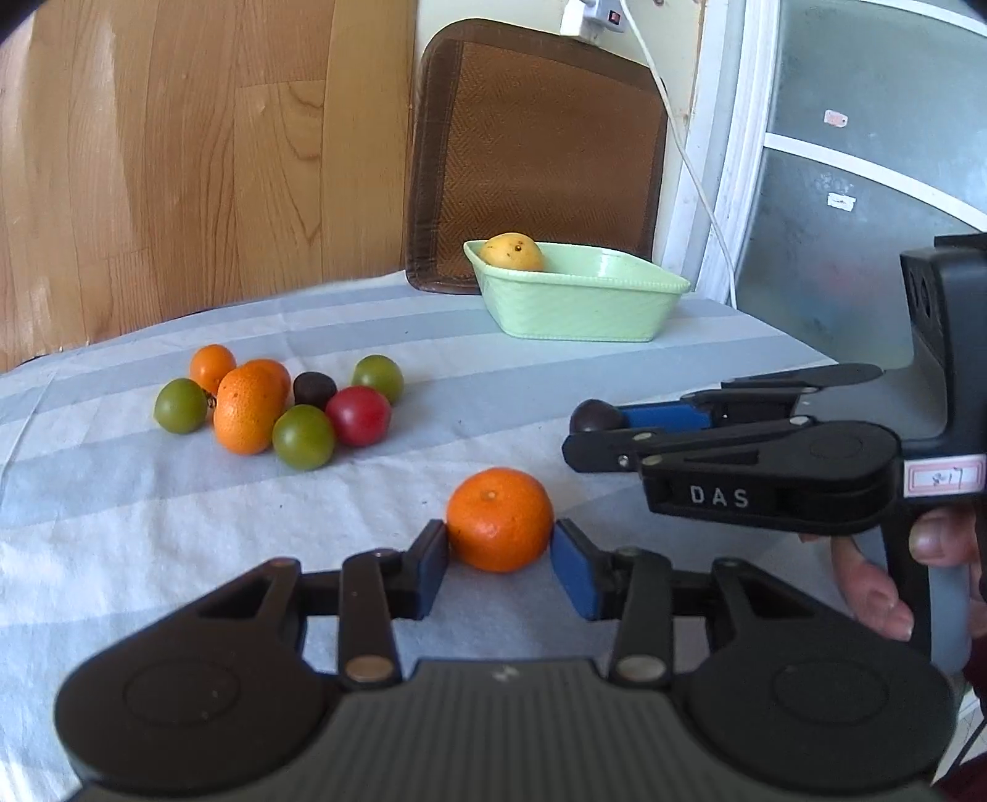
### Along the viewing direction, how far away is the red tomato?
20.2 cm

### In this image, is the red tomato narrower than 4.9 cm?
Yes

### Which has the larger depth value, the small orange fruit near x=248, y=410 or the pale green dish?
The pale green dish

